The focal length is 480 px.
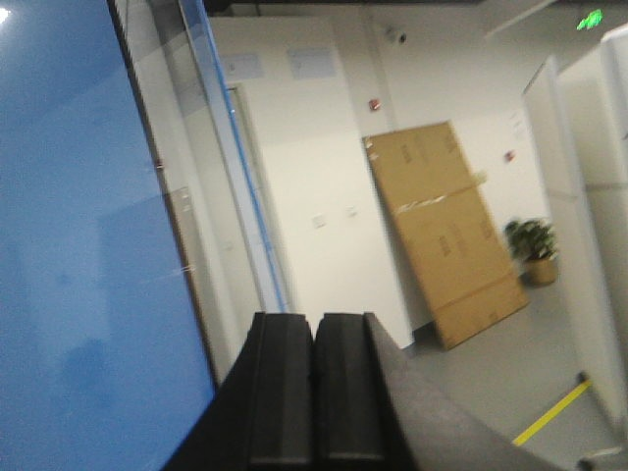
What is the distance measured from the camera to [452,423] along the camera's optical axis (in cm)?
7.6

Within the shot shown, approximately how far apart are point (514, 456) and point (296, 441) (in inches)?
1.24

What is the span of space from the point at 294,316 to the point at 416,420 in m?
0.054

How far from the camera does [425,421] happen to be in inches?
3.00

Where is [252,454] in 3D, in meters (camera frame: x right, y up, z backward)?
(-0.009, -0.035, -0.072)

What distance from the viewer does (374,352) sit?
9.7 cm

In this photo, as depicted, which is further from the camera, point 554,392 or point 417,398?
point 554,392

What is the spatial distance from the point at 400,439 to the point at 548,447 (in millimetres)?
2415

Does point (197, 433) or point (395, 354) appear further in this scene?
point (395, 354)

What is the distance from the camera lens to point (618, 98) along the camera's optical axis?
1.916 metres

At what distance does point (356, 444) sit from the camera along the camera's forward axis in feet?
0.255

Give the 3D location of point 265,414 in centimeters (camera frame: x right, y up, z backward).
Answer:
(-0.8, -3.3, -8.1)

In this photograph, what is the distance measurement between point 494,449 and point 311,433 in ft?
0.091

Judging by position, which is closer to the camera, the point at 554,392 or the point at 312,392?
the point at 312,392

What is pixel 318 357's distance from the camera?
3.83 inches

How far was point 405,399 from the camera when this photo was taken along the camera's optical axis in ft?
0.269

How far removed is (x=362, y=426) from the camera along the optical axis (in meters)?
0.081
